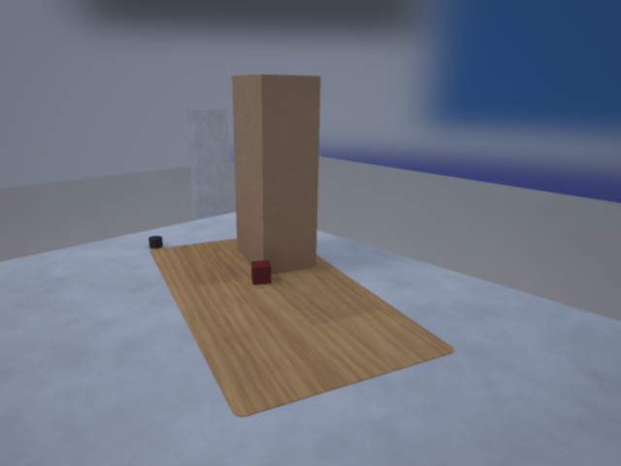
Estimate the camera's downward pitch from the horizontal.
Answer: approximately 17°
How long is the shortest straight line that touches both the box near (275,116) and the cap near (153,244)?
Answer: approximately 4.3 inches
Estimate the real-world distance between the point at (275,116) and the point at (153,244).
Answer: approximately 10.8 inches
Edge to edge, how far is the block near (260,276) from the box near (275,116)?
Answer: approximately 0.2 inches
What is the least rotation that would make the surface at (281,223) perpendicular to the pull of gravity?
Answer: approximately 90°
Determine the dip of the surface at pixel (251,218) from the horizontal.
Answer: approximately 90°
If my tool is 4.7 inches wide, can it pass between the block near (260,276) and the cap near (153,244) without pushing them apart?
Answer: yep
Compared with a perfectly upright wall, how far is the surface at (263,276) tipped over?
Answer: approximately 0°
